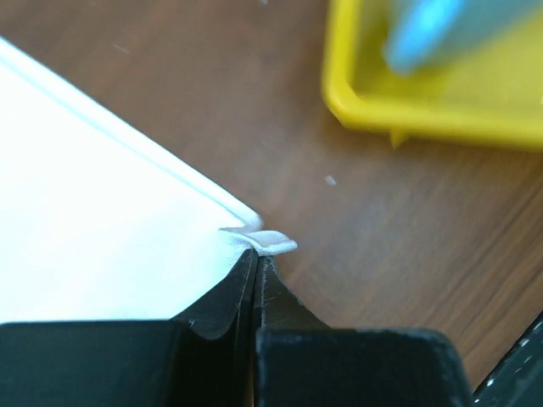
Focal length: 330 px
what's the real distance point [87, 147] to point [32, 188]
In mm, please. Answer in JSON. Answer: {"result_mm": 49}
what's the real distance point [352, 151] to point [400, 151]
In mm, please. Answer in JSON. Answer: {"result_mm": 34}
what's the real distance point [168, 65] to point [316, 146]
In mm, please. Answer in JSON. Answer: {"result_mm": 124}
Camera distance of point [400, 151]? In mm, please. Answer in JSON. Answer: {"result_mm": 234}
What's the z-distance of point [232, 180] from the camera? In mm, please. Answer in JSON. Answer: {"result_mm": 234}
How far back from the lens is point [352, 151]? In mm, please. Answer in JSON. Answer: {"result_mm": 235}
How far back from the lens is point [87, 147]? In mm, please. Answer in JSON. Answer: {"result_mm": 236}
